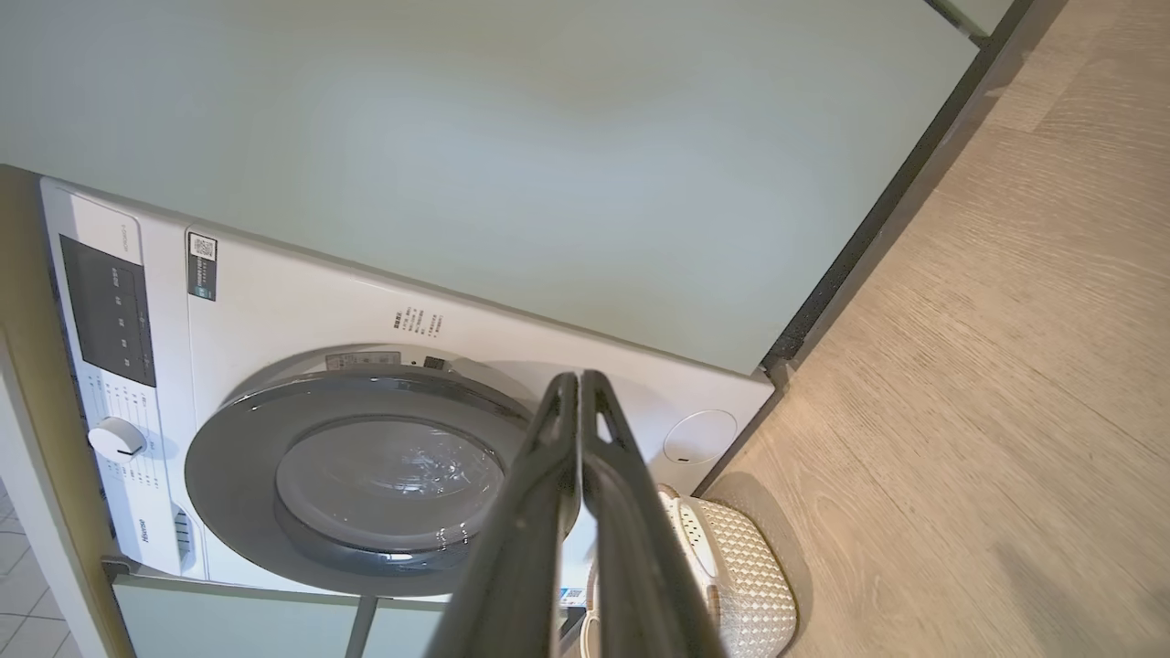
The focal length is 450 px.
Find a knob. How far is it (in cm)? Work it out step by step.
Location: (115, 438)
Opposite edges: (99, 422), (133, 456)
Span in the image = sqrt((133 - 99)**2 + (456 - 422)**2) = 48 px
Real span ~ 5.2 cm
Depth = focal length * real span / span in the image = 450 * 5.2 / 48 = 48.8 cm
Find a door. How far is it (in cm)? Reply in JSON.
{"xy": [238, 456], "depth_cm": 49.7}
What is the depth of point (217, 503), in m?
0.53
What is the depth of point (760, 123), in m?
0.41
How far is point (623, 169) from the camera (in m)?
0.41
